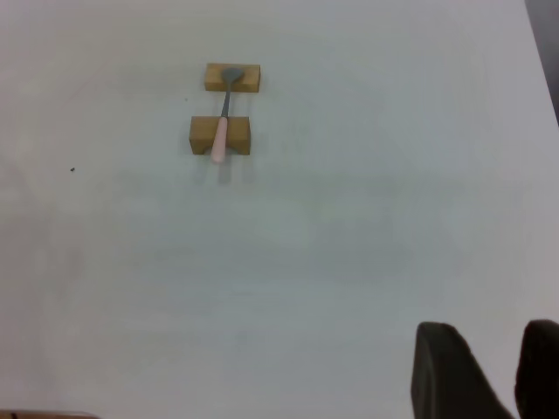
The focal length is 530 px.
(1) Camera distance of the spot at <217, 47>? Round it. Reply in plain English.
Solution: It's 66 centimetres away.
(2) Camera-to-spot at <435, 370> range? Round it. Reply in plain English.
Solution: 10 centimetres, roughly.
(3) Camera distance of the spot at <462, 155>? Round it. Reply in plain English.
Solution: It's 58 centimetres away.
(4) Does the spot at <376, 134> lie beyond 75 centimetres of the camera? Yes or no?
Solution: No.
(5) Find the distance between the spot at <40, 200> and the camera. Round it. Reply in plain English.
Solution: Around 55 centimetres.
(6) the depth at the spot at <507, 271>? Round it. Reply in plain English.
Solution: Roughly 51 centimetres.
